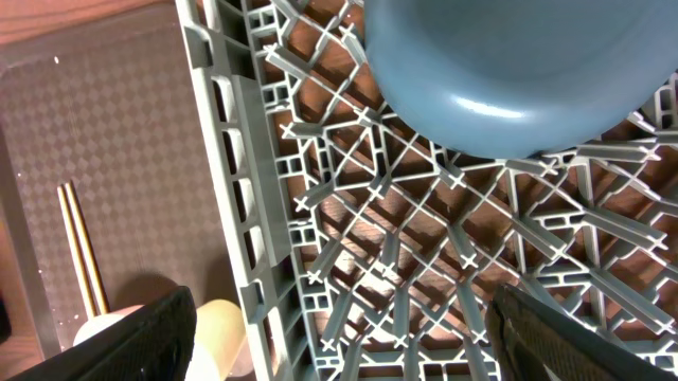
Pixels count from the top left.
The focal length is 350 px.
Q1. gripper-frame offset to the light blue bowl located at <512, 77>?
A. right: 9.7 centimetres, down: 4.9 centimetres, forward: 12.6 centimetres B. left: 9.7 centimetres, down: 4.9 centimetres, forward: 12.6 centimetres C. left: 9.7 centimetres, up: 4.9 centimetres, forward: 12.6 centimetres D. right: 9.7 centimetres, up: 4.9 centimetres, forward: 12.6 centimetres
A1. D

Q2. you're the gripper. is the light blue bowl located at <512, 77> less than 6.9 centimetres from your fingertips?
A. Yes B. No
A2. B

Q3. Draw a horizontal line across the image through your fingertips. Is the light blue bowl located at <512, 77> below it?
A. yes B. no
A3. B

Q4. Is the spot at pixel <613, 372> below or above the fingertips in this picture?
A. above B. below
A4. B

